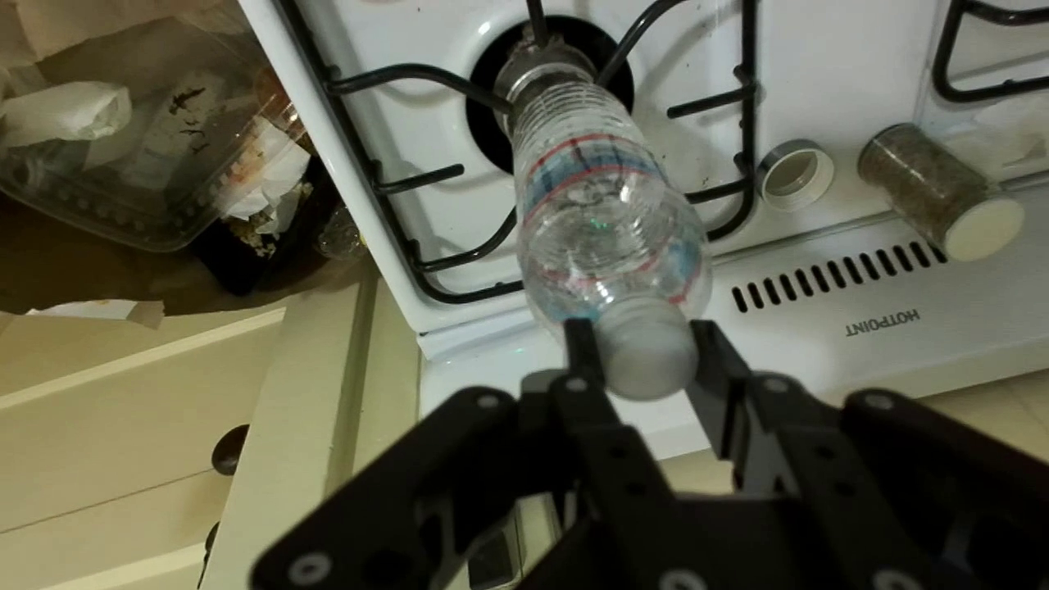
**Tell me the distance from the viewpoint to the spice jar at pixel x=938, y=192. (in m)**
0.33 meters.

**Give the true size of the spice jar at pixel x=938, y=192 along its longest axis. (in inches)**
4 inches.

